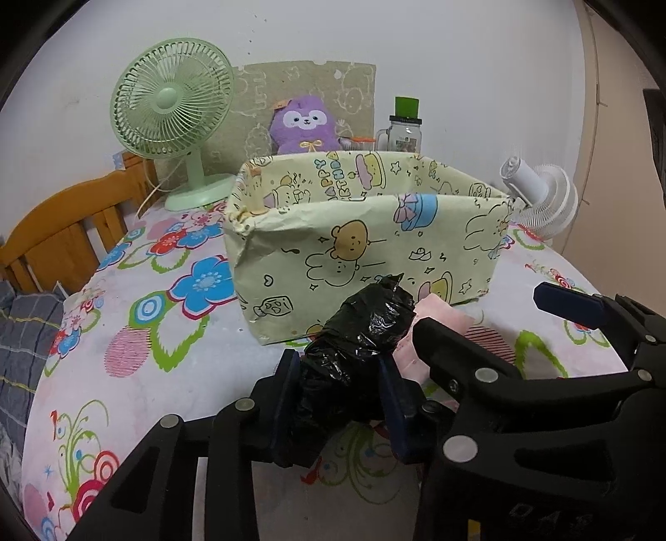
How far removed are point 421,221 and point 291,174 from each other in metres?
0.158

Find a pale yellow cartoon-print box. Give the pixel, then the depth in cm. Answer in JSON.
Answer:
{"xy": [366, 254], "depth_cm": 13.7}

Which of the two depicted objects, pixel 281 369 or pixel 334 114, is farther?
pixel 334 114

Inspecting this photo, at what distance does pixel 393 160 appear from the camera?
0.252m

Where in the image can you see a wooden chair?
[62,232]

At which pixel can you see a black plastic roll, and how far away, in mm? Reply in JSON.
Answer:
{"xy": [357, 333], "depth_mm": 120}

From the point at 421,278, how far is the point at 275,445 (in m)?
0.136

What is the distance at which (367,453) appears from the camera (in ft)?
0.388

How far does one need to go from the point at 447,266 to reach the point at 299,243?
0.102 meters

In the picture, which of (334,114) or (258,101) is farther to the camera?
(334,114)

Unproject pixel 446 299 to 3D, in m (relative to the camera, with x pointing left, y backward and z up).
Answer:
(-0.087, -0.188, -0.007)

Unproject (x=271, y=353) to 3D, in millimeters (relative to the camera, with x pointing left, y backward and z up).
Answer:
(44, -170, -43)

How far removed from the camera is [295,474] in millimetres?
108

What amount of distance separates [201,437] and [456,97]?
0.850m

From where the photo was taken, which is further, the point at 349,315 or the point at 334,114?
the point at 334,114

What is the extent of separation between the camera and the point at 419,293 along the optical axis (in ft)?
0.570

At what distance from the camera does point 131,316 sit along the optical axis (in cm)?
19.1

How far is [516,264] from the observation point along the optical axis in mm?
257

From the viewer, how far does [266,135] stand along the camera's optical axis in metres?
0.508

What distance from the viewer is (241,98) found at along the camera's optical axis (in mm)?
433
